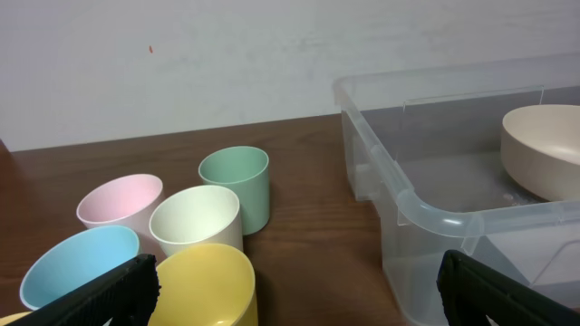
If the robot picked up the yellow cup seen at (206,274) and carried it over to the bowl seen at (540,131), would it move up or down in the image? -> Up
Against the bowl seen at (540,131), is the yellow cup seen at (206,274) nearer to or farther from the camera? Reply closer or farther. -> Closer
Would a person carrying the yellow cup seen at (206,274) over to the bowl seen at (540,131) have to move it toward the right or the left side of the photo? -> Right
